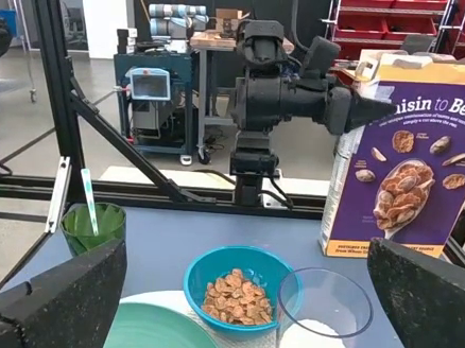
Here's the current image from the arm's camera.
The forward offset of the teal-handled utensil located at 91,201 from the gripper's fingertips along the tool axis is 36 centimetres.
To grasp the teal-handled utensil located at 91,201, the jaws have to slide left.
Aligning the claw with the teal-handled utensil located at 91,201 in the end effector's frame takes 19 centimetres to the left and 13 centimetres down.
